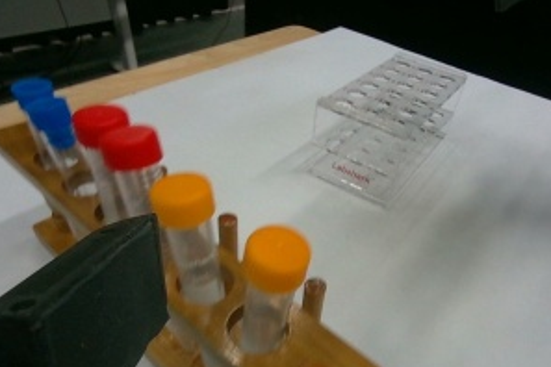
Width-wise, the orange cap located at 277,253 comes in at 20 millimeters.
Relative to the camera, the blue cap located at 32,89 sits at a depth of 188 millimeters.
